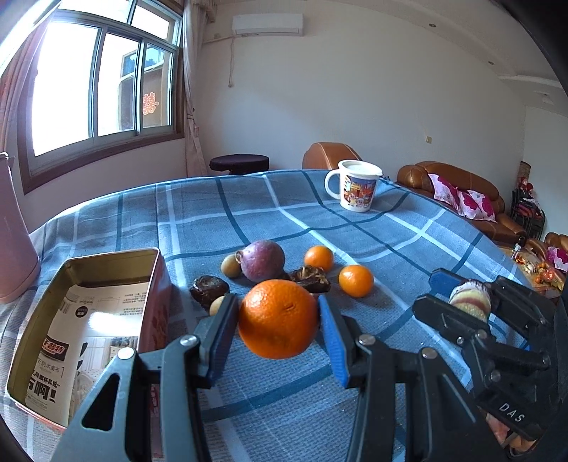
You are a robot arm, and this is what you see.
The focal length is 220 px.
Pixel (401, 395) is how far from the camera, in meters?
0.118
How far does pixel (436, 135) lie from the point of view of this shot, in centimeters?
203.8
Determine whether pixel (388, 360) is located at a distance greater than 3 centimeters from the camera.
Yes.
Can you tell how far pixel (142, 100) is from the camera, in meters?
1.230
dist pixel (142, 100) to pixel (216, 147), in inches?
46.3
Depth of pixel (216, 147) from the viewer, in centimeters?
234.2
